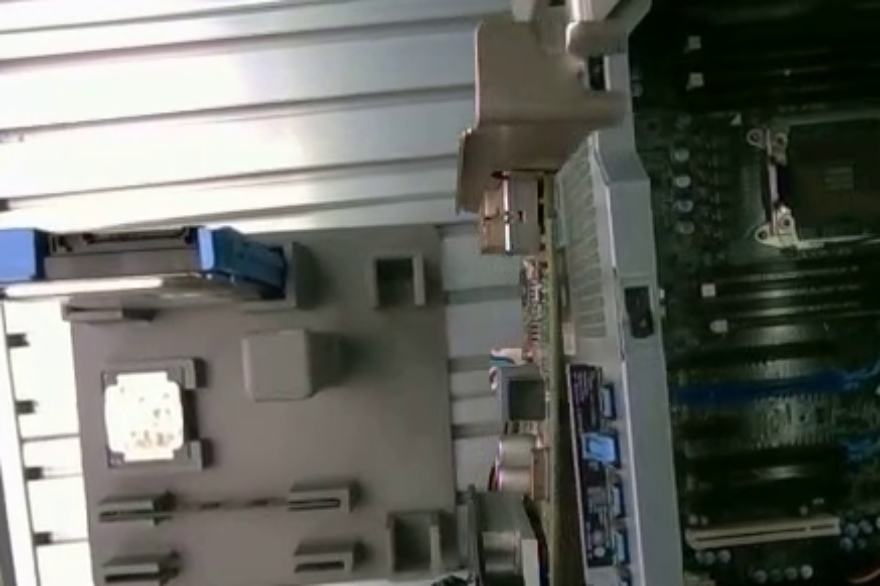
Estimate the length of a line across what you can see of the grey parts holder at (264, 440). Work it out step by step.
Actual size ≈ 21.5 cm
Edges: (81, 425), (447, 399)
Size in the image = √((447 − 81)² + (425 − 399)²) = 367 px
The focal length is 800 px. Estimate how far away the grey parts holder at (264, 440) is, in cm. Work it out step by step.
Distance = focal length × actual size / size in the image = 800 × 21.5 / 367 = 46.9 cm
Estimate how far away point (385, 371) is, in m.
0.47
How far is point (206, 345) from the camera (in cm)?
46.5
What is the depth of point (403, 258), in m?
0.43
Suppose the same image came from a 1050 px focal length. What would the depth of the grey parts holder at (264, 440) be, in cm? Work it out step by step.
Distance = focal length × actual size / size in the image = 1050 × 21.5 / 367 = 61.5 cm
